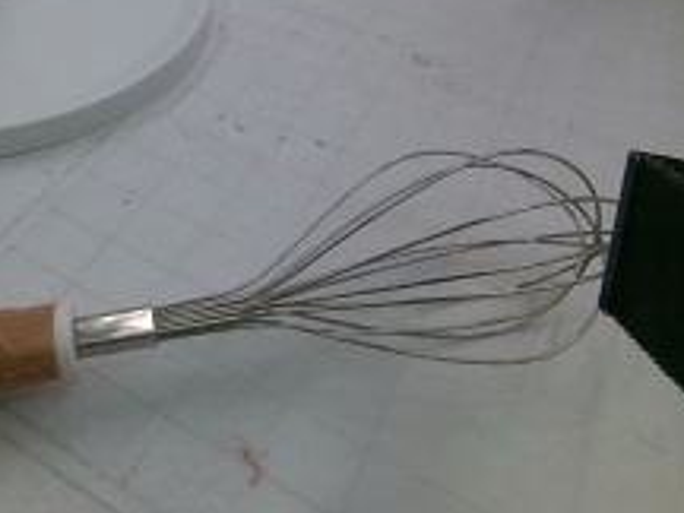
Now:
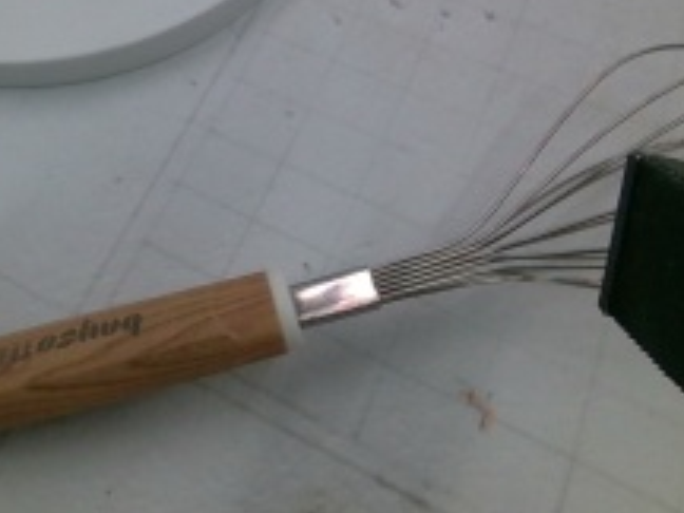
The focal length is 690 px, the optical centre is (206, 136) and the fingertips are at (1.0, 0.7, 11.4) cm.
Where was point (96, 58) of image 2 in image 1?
out of view
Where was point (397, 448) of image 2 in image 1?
[163, 497]
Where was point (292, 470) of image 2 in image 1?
[52, 511]
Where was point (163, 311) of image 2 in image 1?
out of view
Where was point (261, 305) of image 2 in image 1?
[40, 323]
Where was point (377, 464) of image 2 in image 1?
[139, 512]
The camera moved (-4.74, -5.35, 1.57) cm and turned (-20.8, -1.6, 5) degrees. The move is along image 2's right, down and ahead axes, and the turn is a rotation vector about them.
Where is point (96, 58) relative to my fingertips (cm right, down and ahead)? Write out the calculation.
In image 1: out of view, so can't triangulate
Estimated depth ≈ 21.3 cm
Right of the camera = (x - centre x) × depth / focal length = (96 - 206) × 21.3 / 690 = -3.4 cm
Down from the camera = (y - centre y) × depth / focal length = (58 - 136) × 21.3 / 690 = -2.4 cm
From the fingertips = (right, down, depth) - fingertips = (-3.4, -2.4, 21.3) - (1.0, 0.7, 11.4) = (-4.4, -3.1, 9.9) cm
Between the fingers? no
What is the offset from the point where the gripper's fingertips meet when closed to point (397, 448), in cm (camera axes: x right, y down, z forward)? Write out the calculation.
In image 1: (163, 497)
Lens distortion: small
With the camera's turn undone = (163, 497) rotated by (20.8, 1.6, -5) degrees = (204, 220)
Shift in y = 220 - 448 = -228 px
Pixels from centre = 220 - 136 = 84 px
Depth = (focal length × move down - pixels from centre × move ahead) / shift = (690 × (-5.35) - 84 × 1.57) / (-228) = (-3691.5 - 131.88) / (-228) = -3823.38 / (-228) = 16.8 cm
Right of the camera = (x - centre x) × depth / focal length = (397 - 206) × 16.8 / 690 = 4.7 cm
Down from the camera = (y - centre y) × depth / focal length = (448 - 136) × 16.8 / 690 = 7.6 cm
From the fingertips = (right, down, depth) - fingertips = (4.7, 7.6, 16.8) - (1.0, 0.7, 11.4) = (3.7, 6.9, 5.4) cm
Between the fingers? no
